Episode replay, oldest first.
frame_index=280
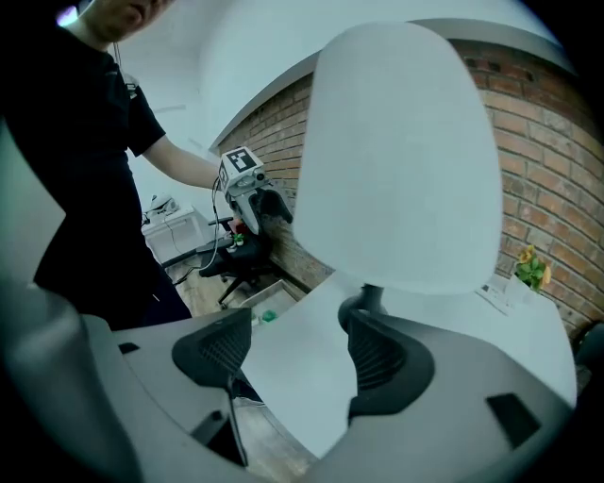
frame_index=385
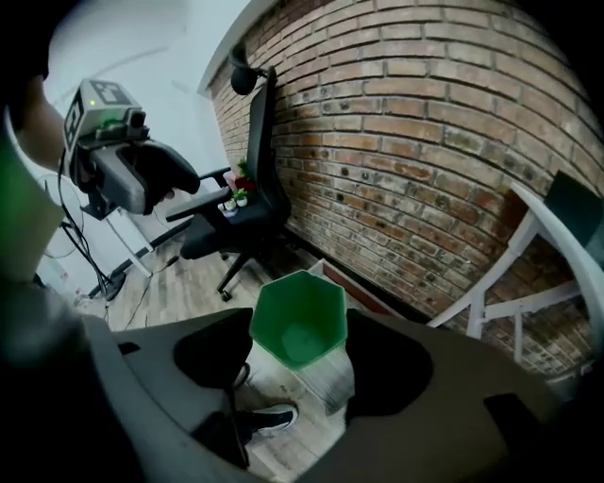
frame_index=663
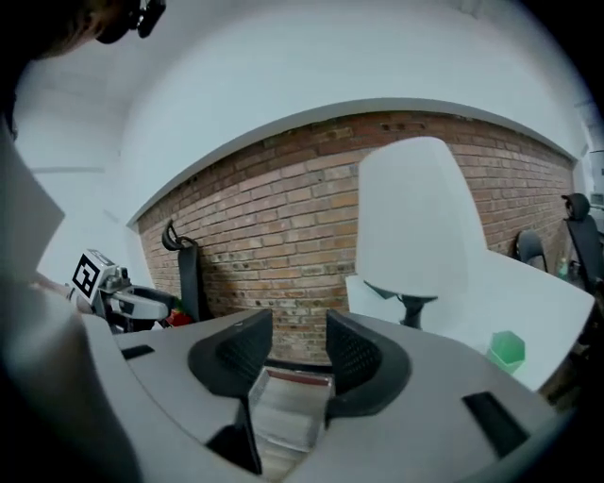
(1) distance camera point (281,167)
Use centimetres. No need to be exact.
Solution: Approximately 62 cm
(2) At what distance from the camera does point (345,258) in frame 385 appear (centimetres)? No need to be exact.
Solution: Approximately 79 cm
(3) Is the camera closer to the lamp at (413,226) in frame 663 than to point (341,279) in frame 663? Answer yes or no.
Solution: Yes
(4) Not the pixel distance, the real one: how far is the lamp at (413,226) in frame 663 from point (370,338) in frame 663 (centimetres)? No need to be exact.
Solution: Approximately 12 cm
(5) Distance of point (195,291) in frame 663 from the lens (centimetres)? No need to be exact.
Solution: Approximately 61 cm
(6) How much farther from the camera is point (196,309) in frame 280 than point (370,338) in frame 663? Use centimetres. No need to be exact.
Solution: 106 cm
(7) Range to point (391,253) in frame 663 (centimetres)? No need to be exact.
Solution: Approximately 15 cm
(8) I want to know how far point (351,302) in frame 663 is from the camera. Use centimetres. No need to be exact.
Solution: Approximately 44 cm
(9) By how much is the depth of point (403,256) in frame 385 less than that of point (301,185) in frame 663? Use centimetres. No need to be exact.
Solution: 11 cm
